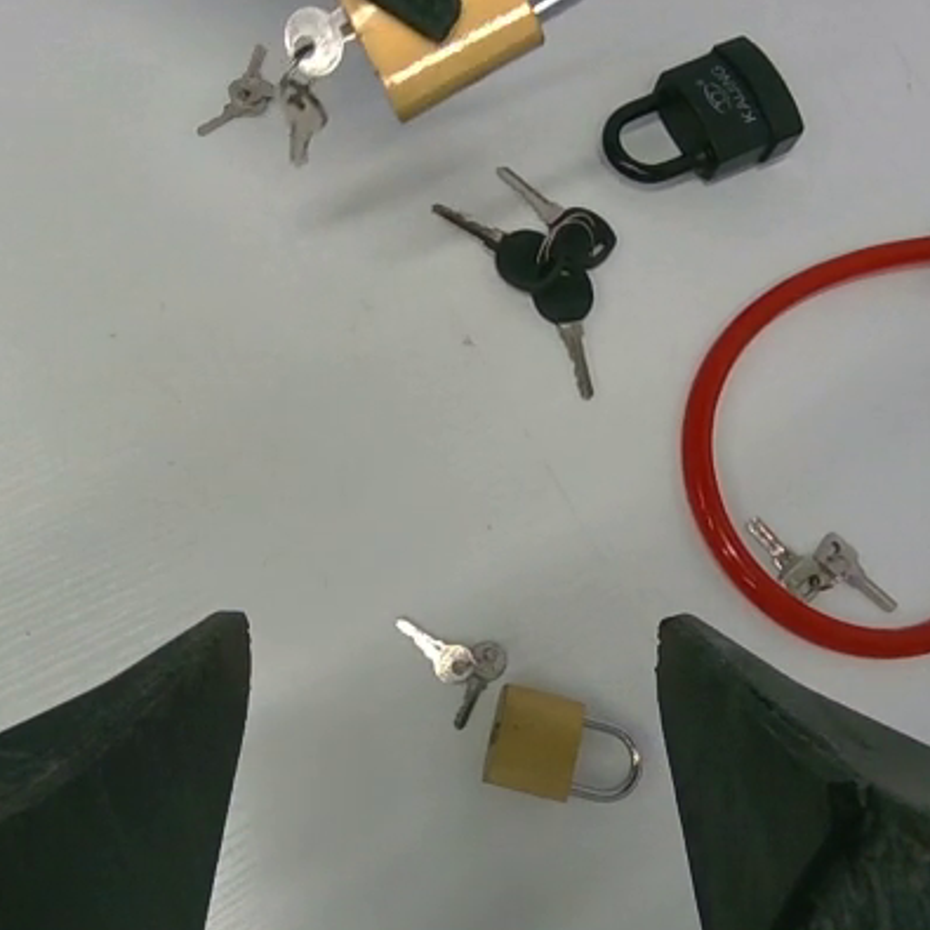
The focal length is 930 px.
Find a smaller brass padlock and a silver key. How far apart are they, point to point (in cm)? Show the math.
Smaller brass padlock: at (540, 726), depth ~ 33.6 cm
Silver key: at (839, 559), depth ~ 38.3 cm
Difference in the image plane ~ 14.2 cm
Depth difference = 38.3 - 33.6 = 4.7 cm
Straight-line distance = sqrt(difference in the image plane**2 + depth difference**2) = sqrt(14.2**2 + 4.7**2) = 15.0 cm
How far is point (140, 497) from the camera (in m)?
0.347
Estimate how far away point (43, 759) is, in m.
0.087
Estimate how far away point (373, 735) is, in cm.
33.7
